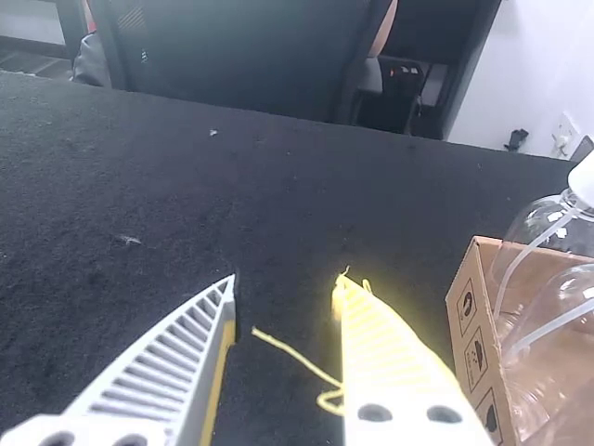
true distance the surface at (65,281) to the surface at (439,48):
46.8 in.
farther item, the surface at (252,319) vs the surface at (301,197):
The surface at (301,197).
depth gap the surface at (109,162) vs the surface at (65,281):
3.7 in.
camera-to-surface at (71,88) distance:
16.5 in.
